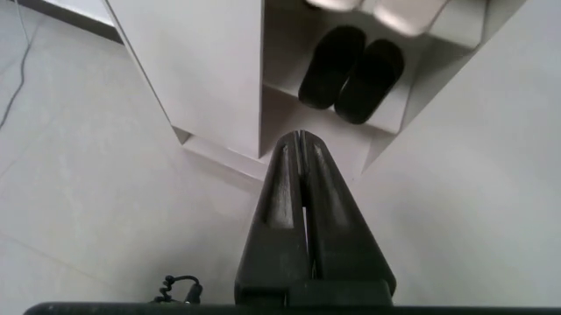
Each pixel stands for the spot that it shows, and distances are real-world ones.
- What's the distance between the spot at pixel (157,252) and the spot at pixel (24,262)? A rough figure will do.
- 15 in.
- what depth is the spot at pixel (183,211) at
A rough figure will do.
- 35 in.
- Tell me the distance between the spot at pixel (130,218) and the spot at pixel (34,216). A rough figure will do.
- 12 in.
- how far away is the spot at pixel (202,295) from the camera in this shot
A rough figure will do.
- 32 in.
- How far do you reckon the spot at pixel (202,295) is from the spot at pixel (183,211)? A rough figure will do.
- 10 in.
- Depth of the spot at pixel (34,216) from the viewer? A rough figure will do.
- 35 in.
